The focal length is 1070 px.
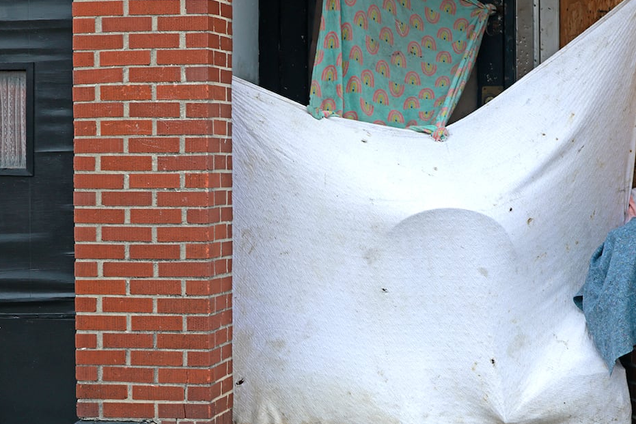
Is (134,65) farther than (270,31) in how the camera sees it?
No

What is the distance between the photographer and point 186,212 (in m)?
4.74

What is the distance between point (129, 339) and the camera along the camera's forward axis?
4823 mm

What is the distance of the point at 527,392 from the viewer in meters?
4.86

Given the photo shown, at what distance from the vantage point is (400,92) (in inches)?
218

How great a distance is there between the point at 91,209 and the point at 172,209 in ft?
1.25

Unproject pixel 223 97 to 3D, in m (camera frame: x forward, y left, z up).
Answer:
(4.91, 0.44, 0.53)

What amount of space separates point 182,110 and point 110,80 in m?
0.37

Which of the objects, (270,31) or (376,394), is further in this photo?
(270,31)

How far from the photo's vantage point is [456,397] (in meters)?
4.87

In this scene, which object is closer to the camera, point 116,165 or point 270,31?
point 116,165

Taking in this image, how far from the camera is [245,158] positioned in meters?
5.11

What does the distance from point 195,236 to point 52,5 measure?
1376 mm

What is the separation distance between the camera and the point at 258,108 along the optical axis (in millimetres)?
5118

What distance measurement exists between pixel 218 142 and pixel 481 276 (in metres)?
1.35

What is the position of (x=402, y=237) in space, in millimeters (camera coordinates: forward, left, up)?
(4912, -390, -119)

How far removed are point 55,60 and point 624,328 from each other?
294 cm

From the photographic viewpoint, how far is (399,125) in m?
5.46

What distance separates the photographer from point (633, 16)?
5071mm

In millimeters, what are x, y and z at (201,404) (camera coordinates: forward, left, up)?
(4803, 517, -853)

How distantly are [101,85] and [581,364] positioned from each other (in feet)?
8.29
